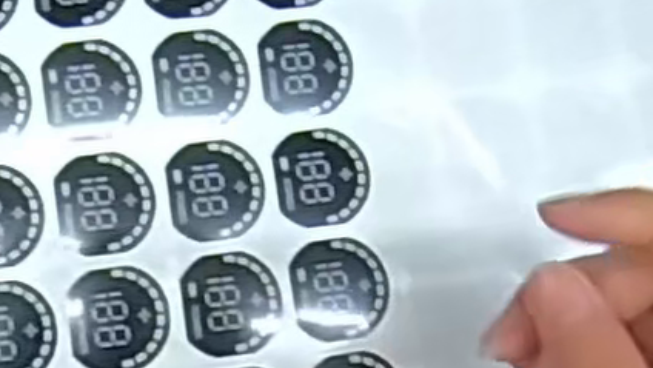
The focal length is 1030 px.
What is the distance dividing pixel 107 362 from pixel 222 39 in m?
0.10

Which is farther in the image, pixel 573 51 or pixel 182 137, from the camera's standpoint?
pixel 573 51

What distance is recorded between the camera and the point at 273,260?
309 mm

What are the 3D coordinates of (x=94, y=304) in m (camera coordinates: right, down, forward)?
(-0.067, 0.035, 0.296)

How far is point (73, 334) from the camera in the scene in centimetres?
29.3

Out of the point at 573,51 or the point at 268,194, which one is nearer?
the point at 268,194

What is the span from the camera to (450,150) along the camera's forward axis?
13.06 inches

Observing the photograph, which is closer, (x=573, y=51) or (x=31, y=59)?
(x=31, y=59)

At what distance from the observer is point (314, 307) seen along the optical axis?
31.0 cm

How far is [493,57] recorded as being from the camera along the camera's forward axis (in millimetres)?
338

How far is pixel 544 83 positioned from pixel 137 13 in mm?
132

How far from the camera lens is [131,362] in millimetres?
296

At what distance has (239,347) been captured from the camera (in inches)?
11.94

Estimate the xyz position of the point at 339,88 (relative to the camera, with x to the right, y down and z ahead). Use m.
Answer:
(0.004, -0.030, 0.321)

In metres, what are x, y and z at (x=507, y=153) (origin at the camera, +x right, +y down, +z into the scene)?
(0.057, -0.010, 0.335)

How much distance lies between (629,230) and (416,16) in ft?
0.41

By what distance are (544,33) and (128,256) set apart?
0.15 metres

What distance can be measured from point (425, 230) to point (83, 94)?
0.368 ft

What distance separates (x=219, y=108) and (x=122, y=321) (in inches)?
2.75

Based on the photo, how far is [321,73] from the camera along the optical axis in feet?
1.05

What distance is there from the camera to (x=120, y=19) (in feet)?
1.00
